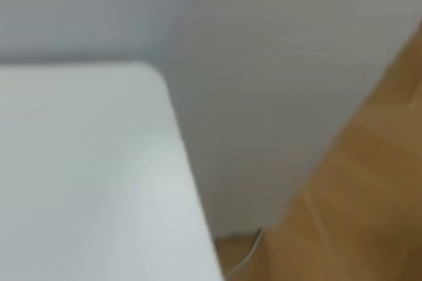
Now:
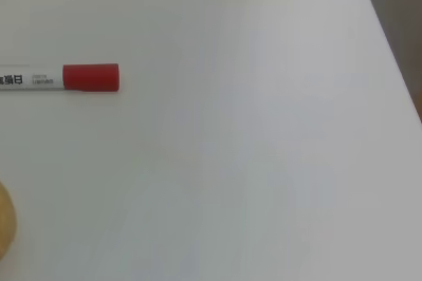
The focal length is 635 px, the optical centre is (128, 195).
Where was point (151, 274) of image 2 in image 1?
out of view
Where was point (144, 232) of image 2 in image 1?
out of view
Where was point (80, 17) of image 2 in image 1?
out of view
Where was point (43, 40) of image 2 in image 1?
out of view
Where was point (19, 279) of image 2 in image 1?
out of view
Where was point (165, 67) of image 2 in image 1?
out of view
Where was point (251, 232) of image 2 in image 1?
out of view
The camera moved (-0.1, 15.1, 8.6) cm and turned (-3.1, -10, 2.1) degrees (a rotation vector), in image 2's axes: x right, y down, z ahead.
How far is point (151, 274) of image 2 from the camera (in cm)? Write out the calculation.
In image 1: out of view, so can't triangulate
Depth by eye: about 37.2 cm
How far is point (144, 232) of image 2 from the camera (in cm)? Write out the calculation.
In image 1: out of view, so can't triangulate
Depth by eye: about 38.5 cm
